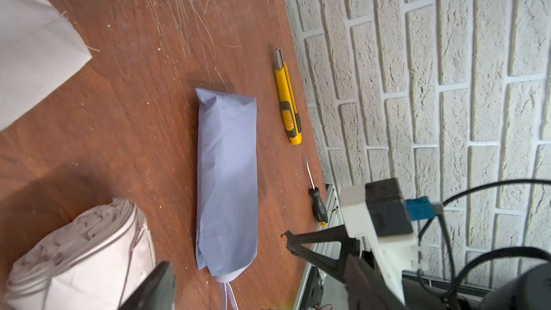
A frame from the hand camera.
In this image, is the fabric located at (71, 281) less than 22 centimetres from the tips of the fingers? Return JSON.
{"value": true}
